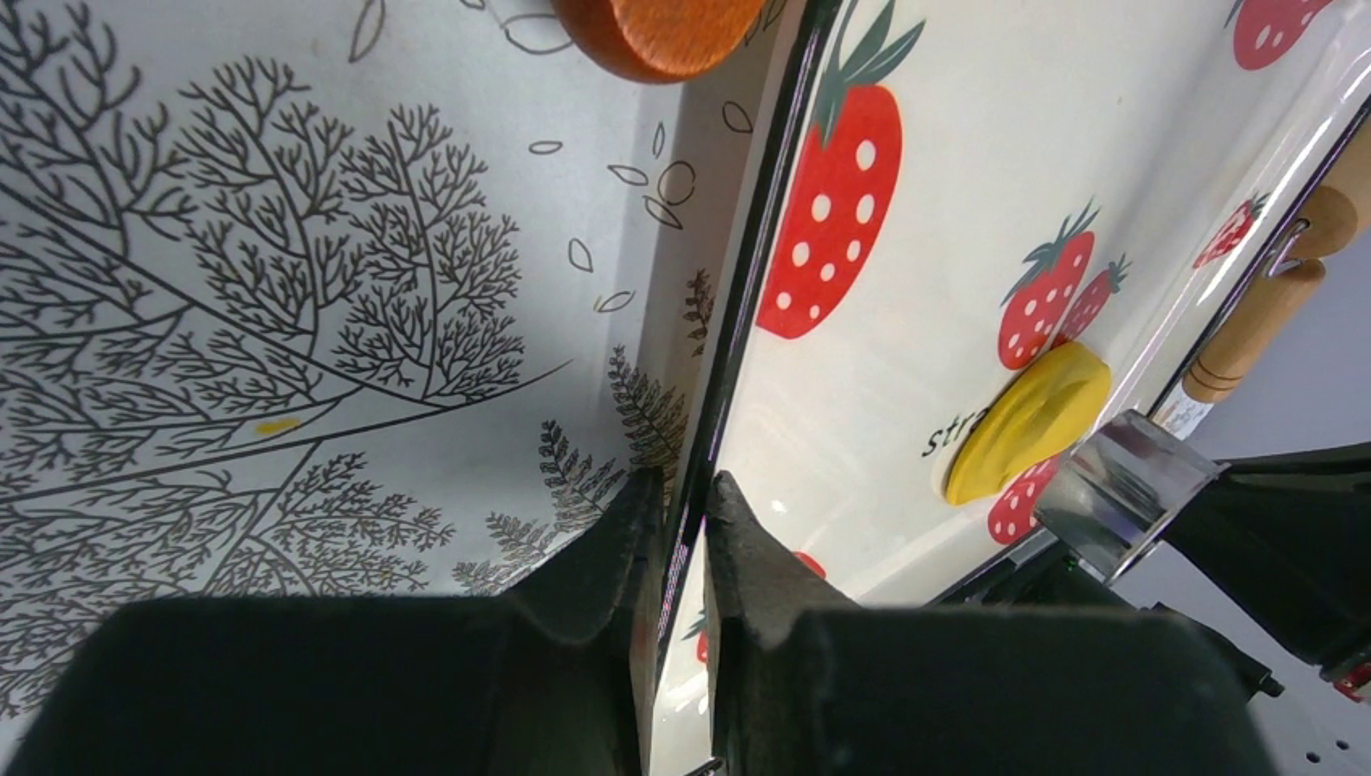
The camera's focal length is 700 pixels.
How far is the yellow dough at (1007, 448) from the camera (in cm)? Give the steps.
Physical size: about 8.6 cm
Edge pixels: (953, 503), (1098, 358)
Size in pixels = sqrt((1098 - 953)^2 + (503 - 358)^2) = 205 px
Depth = focal length * physical size / size in pixels = 700 * 8.6 / 205 = 29.4 cm
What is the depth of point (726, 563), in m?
0.092
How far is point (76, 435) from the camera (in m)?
0.077
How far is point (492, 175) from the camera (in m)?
0.090
